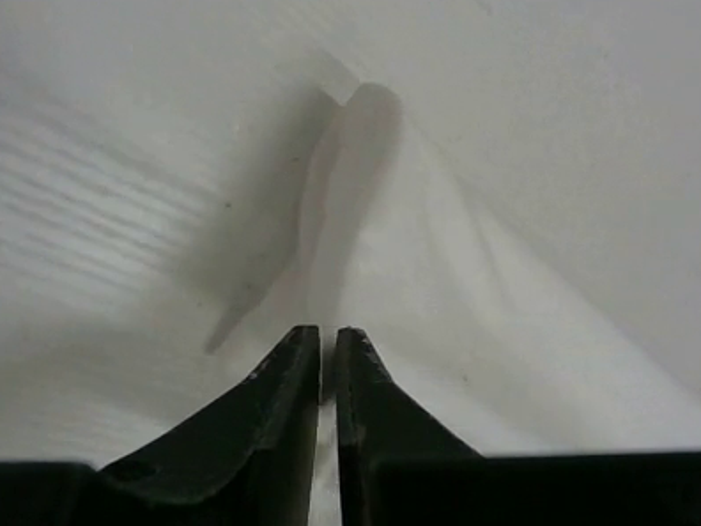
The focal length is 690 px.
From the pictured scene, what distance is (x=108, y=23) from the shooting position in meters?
0.176

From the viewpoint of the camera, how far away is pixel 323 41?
0.221 metres

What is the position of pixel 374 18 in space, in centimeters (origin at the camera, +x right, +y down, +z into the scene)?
(0.8, -8.3, 23.6)

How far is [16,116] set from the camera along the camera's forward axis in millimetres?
162

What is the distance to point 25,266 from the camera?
0.537ft

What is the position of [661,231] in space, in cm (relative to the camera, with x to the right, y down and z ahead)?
(17.0, -1.7, 37.7)

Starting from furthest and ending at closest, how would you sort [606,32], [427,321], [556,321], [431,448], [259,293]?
1. [606,32]
2. [556,321]
3. [427,321]
4. [259,293]
5. [431,448]

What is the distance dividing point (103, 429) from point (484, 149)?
0.176m

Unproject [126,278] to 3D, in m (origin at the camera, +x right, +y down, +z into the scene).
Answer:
(-0.059, 0.004, 0.180)

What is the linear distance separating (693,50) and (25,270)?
38.5 centimetres

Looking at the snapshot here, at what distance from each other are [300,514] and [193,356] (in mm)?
77

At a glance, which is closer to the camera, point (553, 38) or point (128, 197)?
point (128, 197)

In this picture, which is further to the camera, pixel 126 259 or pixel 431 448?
pixel 126 259

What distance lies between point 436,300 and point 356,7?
104mm

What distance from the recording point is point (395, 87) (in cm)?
24.3

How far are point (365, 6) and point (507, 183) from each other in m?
0.096

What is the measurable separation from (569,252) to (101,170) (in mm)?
217

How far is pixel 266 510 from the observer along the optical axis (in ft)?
0.289

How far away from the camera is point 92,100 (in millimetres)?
174

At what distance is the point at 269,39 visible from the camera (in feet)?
0.683

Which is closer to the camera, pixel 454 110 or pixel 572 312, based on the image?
pixel 454 110

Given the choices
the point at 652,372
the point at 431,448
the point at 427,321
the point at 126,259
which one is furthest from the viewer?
the point at 652,372

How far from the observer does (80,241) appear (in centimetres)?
17.2
